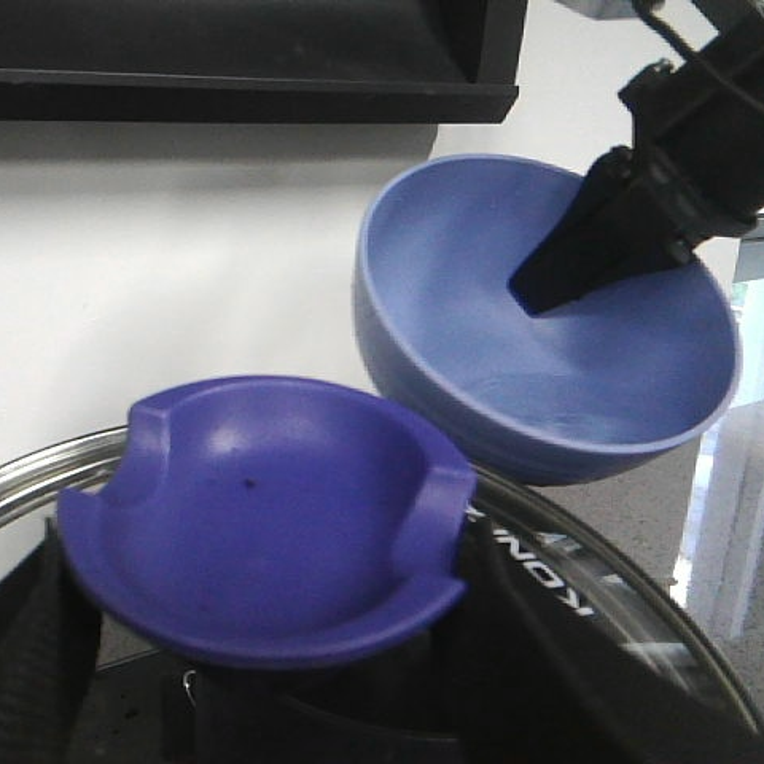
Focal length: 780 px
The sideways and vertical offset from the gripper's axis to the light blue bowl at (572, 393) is 13 centimetres right and 6 centimetres down.
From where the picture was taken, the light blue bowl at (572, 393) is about 33 centimetres away.
